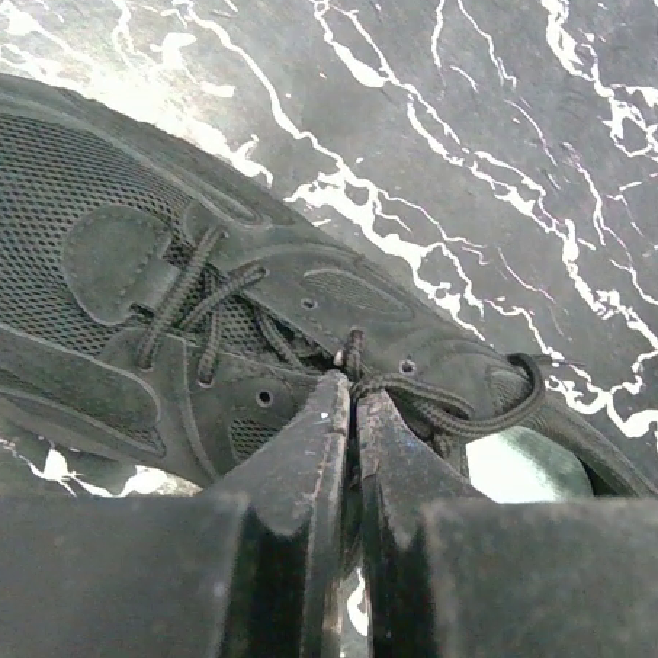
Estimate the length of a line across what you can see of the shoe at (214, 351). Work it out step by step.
Real size ≈ 8.4 cm
Opposite edges: (157, 467), (287, 207)
Size in the image = sqrt((287 - 157)^2 + (467 - 207)^2) = 291 px
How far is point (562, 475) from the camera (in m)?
0.205
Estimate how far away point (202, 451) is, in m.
0.164
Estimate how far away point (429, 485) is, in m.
0.085
